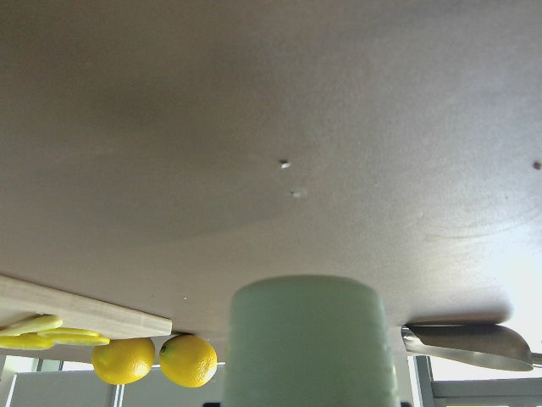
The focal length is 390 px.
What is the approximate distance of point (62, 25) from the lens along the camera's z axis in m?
0.092

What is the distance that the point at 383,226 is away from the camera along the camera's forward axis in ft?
0.670

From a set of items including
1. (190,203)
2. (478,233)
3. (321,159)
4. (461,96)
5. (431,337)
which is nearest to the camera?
(461,96)

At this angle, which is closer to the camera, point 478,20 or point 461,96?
point 478,20

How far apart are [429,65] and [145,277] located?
0.247 meters

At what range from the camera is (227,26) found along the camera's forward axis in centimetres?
9.3

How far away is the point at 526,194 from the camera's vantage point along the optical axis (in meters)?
0.172

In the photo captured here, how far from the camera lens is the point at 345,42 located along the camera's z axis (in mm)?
97

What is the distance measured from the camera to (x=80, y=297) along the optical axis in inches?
13.21

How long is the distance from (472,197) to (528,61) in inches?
3.26

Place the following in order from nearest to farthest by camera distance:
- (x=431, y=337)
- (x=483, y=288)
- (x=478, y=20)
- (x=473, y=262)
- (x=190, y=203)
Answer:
(x=478, y=20) → (x=190, y=203) → (x=473, y=262) → (x=483, y=288) → (x=431, y=337)

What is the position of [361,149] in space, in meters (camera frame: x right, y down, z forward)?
(0.032, -0.019, 0.140)

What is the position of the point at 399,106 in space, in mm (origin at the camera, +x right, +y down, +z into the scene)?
(39, -29, 119)

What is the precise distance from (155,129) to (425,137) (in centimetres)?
9.1

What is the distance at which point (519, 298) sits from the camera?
35.5 centimetres

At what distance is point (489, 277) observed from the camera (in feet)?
0.957

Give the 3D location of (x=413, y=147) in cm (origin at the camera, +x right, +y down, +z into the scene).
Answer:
(5.0, -2.0, 13.8)

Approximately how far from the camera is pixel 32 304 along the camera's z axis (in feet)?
0.987

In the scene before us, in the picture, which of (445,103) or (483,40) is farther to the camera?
(445,103)

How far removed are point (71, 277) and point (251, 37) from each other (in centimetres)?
25.8

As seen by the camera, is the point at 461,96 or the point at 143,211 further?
the point at 143,211

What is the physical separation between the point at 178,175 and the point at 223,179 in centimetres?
1.8

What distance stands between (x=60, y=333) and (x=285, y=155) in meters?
0.369
